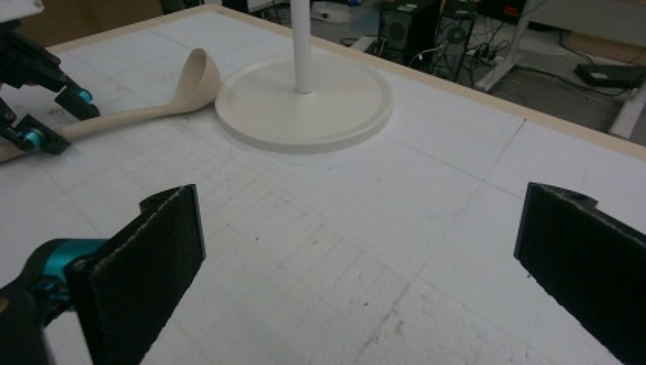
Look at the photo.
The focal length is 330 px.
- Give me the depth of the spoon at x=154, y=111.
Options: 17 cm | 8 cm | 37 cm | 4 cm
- 37 cm
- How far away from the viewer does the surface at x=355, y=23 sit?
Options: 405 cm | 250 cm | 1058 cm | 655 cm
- 250 cm
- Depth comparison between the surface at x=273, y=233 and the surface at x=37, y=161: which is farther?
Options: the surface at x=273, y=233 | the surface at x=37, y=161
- the surface at x=37, y=161
